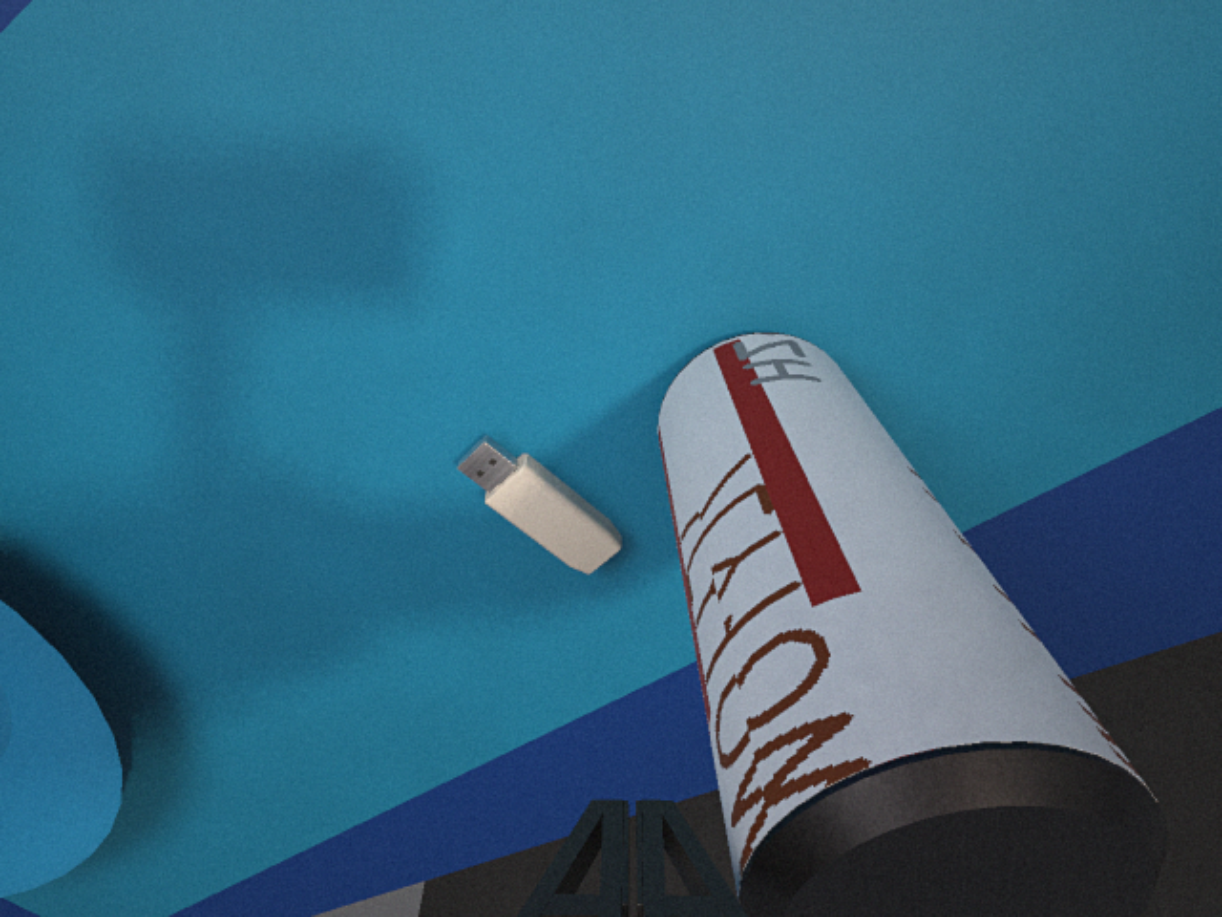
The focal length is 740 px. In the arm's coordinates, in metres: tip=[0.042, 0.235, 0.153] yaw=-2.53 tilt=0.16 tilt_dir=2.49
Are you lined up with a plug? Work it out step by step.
Plug: at (541, 505)
Spot straight below the gripper: (609, 418)
Error right in the image ≈ -0.020 m
Error up in the image ≈ -0.023 m
Image right, in the arm's axes = (cos(yaw), sin(yaw)) = (cos(-2.53), sin(-2.53)) = (-0.819, -0.574)
Image up, in the arm's axes = (-sin(yaw), cos(yaw)) = (0.574, -0.819)
Move = error right × image right + error up × image up = -0.020 × (-0.819, -0.574) + (-0.023) × (0.574, -0.819) = (0.003, 0.030) m
Target = tip + move = (0.042, 0.235) + (0.003, 0.030) = (0.045, 0.265) m
Length of the move = √(0.003² + 0.030²) = 0.030 m
Lined up (within 0.02 m)? 0.030 ≥ 0.02, so no
